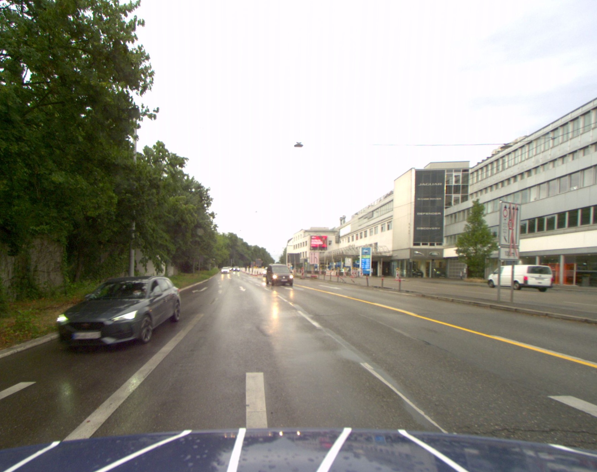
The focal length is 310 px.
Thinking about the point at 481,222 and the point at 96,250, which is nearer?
the point at 96,250

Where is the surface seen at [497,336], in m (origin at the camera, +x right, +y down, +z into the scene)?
(4.38, 2.32, 7.75)

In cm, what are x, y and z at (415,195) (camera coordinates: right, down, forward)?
(1929, -650, 5951)

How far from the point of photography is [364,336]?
24.2 feet

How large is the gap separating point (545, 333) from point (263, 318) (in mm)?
7048

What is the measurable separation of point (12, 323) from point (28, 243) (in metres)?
6.38

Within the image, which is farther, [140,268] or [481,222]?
[481,222]

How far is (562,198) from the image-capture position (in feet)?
118

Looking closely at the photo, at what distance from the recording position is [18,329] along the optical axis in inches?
250

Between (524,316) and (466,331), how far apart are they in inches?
142

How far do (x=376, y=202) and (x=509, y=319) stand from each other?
7097cm

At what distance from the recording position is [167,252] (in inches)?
997

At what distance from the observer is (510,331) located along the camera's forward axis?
332 inches

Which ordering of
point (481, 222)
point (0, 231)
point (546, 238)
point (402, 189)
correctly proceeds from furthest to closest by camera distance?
point (402, 189) → point (481, 222) → point (546, 238) → point (0, 231)

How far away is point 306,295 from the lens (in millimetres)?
17597

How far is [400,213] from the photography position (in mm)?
64106

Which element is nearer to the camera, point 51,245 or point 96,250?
point 51,245

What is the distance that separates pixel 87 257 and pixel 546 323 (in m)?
19.8

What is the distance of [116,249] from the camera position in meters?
17.3

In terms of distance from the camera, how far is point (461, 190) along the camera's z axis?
59995mm

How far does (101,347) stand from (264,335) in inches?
144

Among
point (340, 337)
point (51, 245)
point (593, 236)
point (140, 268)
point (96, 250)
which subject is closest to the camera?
point (340, 337)

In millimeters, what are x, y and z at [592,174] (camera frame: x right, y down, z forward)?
(24981, -4967, 33174)
